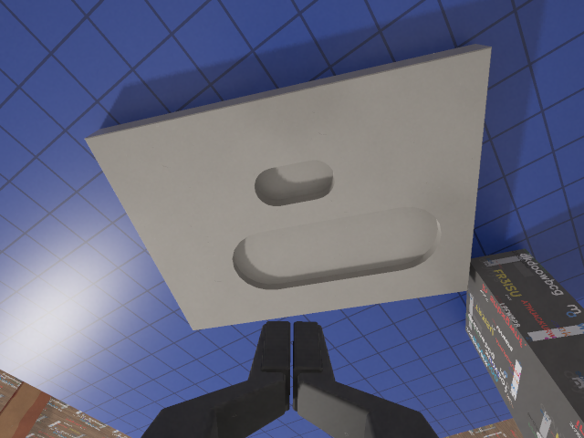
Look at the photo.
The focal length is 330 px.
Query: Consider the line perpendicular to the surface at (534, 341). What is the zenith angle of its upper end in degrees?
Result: Roughly 90 deg
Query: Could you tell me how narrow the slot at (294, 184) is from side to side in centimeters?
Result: Roughly 2.6 centimetres
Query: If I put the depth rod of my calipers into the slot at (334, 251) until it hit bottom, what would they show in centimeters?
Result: Roughly 0.6 centimetres
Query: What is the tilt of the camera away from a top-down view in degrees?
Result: Roughly 32 deg
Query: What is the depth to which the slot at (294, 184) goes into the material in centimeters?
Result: Roughly 0.9 centimetres
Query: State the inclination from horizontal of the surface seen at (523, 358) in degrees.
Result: Roughly 90 deg
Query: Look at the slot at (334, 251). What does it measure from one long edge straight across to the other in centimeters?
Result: Roughly 5.2 centimetres
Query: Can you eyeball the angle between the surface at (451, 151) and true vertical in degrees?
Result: Roughly 90 deg
